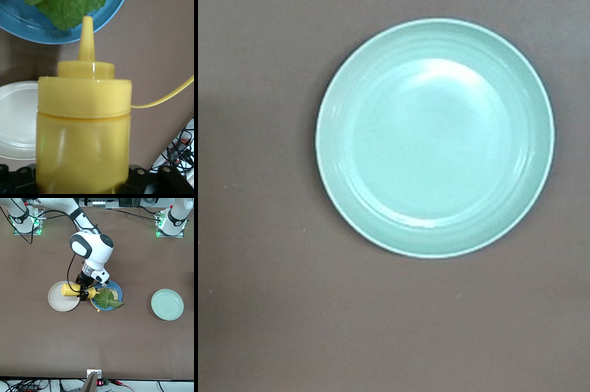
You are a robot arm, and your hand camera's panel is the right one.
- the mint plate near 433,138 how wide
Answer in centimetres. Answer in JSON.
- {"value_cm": 20.1}
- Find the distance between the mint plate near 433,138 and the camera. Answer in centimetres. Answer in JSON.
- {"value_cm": 55.7}
